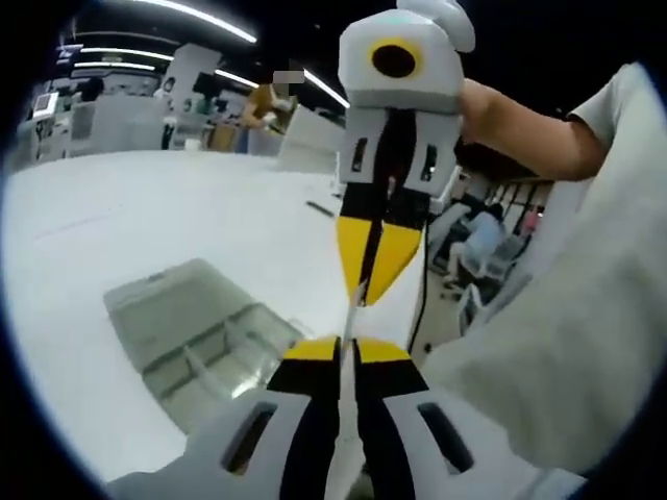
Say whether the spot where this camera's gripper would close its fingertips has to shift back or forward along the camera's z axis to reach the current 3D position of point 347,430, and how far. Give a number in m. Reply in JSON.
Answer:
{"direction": "forward", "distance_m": 0.044}

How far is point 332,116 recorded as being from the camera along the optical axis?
14.854ft

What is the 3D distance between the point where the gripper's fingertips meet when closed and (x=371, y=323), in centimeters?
24.4

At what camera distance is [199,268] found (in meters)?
0.261

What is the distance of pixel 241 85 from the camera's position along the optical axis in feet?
10.589

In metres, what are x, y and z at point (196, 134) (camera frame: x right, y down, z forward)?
(-1.989, -1.459, 2.240)

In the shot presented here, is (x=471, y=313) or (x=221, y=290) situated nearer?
(x=221, y=290)

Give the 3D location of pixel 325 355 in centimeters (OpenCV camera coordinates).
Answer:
(-0.8, 4.9, 8.7)

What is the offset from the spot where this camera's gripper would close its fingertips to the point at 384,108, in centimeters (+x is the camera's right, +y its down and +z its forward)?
(3.0, -14.2, 0.5)

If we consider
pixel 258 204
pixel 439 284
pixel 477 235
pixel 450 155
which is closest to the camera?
pixel 450 155

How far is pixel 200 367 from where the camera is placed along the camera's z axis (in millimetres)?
133

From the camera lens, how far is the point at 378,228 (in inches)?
4.92

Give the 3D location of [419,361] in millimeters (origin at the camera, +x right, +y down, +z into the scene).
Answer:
(518, 813, 1289)

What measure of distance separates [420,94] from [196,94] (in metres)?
4.354

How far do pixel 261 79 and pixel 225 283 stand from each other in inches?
194.00

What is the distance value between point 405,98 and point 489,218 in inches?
96.71

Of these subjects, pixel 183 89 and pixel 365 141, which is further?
pixel 183 89

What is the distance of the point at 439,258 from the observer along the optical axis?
2.874 meters

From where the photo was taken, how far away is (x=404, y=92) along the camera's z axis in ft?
0.350

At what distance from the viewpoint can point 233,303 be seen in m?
0.241

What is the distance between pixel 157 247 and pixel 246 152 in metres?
1.283

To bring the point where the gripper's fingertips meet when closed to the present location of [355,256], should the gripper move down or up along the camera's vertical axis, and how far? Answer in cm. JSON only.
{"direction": "up", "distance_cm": 4.3}

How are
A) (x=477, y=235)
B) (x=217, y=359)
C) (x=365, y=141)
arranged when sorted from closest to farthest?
(x=365, y=141)
(x=217, y=359)
(x=477, y=235)

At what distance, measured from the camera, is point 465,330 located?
1.111m

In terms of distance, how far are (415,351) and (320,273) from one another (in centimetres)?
131.9

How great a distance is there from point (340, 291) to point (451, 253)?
2.550 m

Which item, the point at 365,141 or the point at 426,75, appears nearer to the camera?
the point at 426,75
